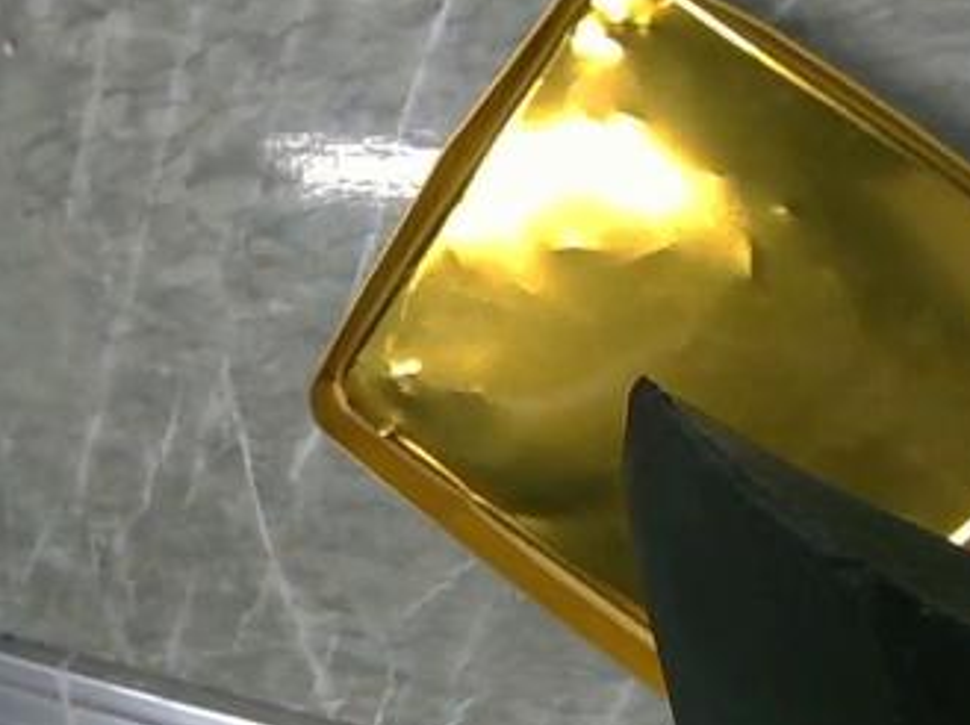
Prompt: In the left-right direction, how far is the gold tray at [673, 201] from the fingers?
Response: right by 10 centimeters

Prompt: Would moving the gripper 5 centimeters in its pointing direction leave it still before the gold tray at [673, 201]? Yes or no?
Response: yes

